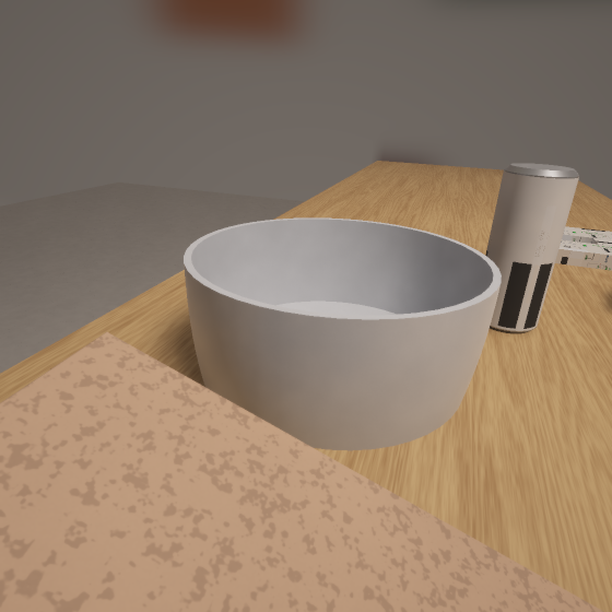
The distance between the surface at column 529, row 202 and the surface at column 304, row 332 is 9.0 inches.
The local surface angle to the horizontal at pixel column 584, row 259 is 90 degrees.
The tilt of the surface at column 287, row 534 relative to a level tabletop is 23 degrees.
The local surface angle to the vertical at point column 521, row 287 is 0 degrees.
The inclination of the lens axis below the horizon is 24 degrees.
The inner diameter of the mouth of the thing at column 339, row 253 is 7.5 inches.
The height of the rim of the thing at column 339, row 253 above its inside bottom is 2.9 inches.
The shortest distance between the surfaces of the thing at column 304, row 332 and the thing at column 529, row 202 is 2.0 inches.
